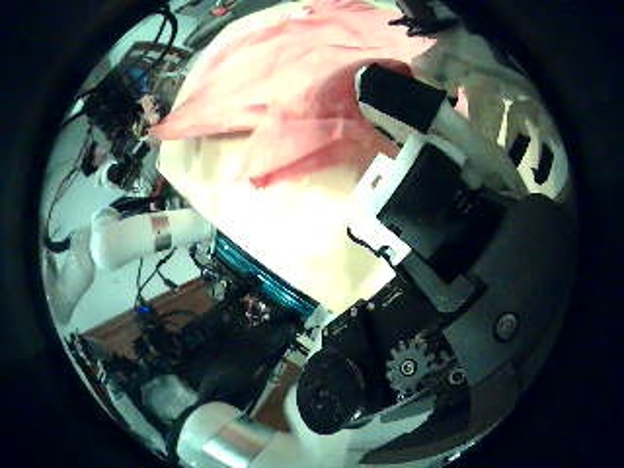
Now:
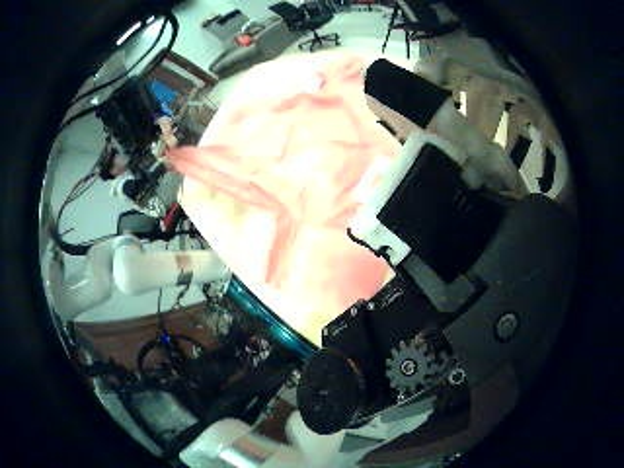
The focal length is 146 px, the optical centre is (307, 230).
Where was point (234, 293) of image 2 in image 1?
[221, 252]
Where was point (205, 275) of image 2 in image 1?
[186, 236]
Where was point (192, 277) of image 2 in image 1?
[171, 240]
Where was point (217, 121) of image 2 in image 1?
[192, 76]
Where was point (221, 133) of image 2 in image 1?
[196, 84]
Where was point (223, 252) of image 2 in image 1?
[202, 205]
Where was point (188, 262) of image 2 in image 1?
[165, 223]
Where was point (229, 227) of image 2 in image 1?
[206, 174]
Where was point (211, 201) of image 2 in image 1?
[187, 153]
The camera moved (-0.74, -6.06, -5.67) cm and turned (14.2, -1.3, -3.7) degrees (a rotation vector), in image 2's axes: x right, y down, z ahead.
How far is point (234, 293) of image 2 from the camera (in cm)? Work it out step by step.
In image 1: (221, 252)
Lens distortion: too large to triangulate
Estimated depth ≈ 40.9 cm
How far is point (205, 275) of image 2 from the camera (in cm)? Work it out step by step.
In image 1: (186, 236)
Lens distortion: too large to triangulate
Estimated depth ≈ 34.9 cm
